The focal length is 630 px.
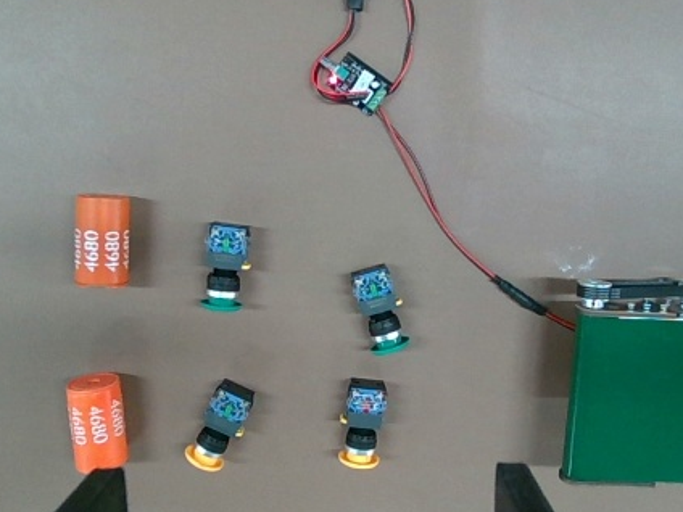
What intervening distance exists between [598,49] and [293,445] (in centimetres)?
46.8

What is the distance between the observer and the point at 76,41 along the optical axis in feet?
1.800

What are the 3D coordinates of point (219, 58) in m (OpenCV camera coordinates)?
(-0.108, -0.175, 0.552)

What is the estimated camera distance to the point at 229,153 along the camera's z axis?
0.567 metres

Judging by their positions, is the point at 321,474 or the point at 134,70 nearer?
the point at 134,70

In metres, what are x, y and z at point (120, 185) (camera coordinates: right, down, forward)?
(-0.202, -0.064, 0.572)

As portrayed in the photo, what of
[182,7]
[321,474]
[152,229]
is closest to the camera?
[182,7]

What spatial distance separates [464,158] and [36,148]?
38.9 cm

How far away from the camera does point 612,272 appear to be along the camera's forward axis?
585 millimetres

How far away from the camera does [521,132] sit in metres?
0.563

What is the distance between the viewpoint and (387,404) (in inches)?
23.91

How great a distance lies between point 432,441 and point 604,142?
32.8cm

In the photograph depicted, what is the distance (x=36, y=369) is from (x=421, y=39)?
1.552 ft

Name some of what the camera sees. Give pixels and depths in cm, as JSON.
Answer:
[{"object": "green buttons", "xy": [223, 263], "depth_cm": 55.4}, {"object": "yellow buttons", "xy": [223, 417], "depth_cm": 57.9}]

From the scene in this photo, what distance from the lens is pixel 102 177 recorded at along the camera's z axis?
570mm

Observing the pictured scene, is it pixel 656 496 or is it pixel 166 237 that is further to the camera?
pixel 656 496

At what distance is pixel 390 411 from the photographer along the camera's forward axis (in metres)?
0.608

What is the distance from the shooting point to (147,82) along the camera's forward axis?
555mm
